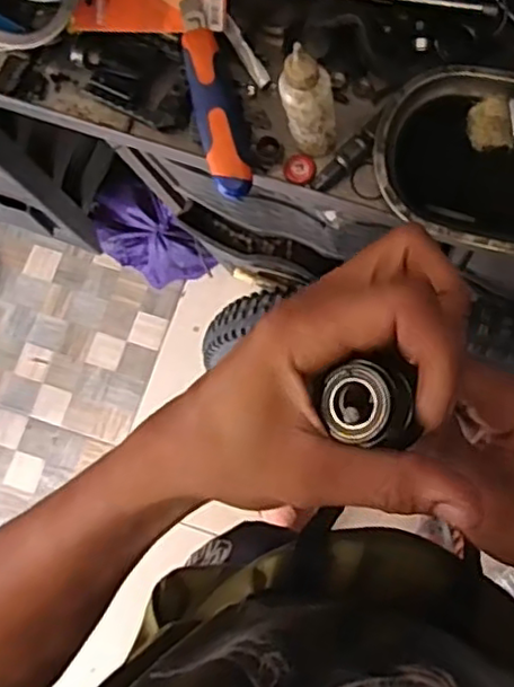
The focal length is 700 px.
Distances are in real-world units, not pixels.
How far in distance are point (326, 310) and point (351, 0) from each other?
17.86 inches

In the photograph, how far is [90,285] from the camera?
1.54m

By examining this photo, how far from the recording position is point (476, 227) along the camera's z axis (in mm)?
903

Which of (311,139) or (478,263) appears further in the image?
(478,263)

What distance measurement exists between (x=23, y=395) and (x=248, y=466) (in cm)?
136.7

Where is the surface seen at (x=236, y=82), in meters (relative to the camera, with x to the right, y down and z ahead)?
(-0.018, -0.232, 0.612)

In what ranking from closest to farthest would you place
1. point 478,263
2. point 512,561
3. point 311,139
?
point 512,561
point 311,139
point 478,263

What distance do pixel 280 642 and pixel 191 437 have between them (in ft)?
0.57

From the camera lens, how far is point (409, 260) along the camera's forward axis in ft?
0.84

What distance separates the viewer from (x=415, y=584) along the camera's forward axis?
0.52 meters

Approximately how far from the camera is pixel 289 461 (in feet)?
0.82

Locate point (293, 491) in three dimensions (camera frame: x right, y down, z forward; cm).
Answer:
(1.4, 5.0, 25.2)

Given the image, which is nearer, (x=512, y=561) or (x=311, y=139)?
(x=512, y=561)

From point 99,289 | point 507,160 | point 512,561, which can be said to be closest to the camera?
point 512,561

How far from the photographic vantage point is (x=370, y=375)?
0.24 m

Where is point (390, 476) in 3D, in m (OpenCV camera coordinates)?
(0.046, 0.044, 0.239)

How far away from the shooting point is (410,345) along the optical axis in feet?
0.75

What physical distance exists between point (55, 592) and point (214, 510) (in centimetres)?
50.3

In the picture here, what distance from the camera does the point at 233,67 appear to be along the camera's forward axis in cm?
61.0

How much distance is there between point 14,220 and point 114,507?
1114mm

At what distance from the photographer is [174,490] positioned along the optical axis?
283 millimetres

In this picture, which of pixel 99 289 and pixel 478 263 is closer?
pixel 478 263

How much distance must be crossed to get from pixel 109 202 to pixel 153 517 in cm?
116.9
